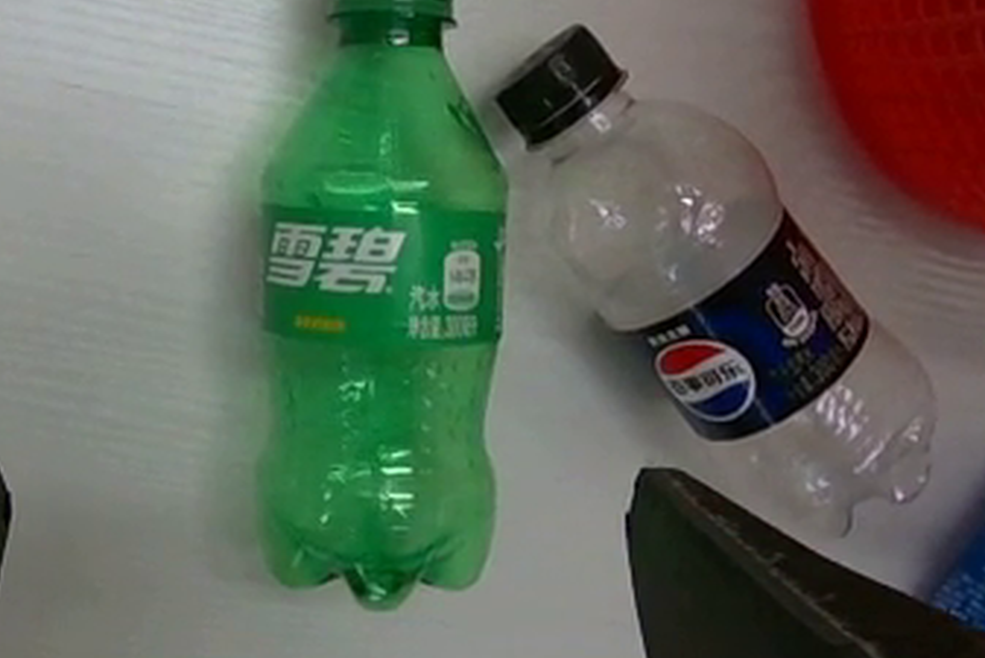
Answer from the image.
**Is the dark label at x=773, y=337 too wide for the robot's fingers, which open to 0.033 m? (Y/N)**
Y

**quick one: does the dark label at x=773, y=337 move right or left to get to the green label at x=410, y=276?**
Left

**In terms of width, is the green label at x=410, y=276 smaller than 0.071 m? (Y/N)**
Y

